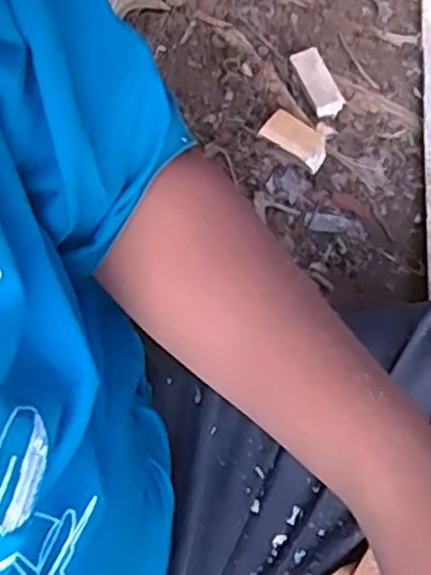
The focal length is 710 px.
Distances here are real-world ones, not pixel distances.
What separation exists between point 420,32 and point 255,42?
0.274 m

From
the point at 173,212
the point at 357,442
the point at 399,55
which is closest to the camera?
the point at 357,442

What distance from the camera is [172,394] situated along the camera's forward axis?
500mm

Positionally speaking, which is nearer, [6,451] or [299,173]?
[6,451]

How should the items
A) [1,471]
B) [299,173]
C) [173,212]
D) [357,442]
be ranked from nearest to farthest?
1. [1,471]
2. [357,442]
3. [173,212]
4. [299,173]

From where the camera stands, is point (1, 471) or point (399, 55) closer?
point (1, 471)

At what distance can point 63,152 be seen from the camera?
293mm

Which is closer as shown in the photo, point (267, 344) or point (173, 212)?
point (267, 344)

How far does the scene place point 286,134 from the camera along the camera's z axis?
0.854m

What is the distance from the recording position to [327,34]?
0.990 meters

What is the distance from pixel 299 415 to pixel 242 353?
4.1 cm

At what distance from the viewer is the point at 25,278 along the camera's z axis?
0.271 metres

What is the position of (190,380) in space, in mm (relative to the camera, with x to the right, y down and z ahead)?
(-16, 64, 511)

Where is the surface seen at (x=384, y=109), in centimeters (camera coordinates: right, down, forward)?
(23.0, -24.2, 93.5)

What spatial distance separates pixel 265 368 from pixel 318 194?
57.2 centimetres

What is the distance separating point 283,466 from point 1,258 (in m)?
0.294

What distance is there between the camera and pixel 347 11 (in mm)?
1019

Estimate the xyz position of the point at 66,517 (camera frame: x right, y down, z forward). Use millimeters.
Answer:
(-59, 91, 305)

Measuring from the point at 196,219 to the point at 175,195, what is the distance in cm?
1.7

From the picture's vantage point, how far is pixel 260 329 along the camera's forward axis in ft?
1.057

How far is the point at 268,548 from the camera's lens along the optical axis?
1.563 ft

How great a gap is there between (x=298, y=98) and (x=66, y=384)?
2.392 ft

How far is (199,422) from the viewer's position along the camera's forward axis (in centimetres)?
49.2
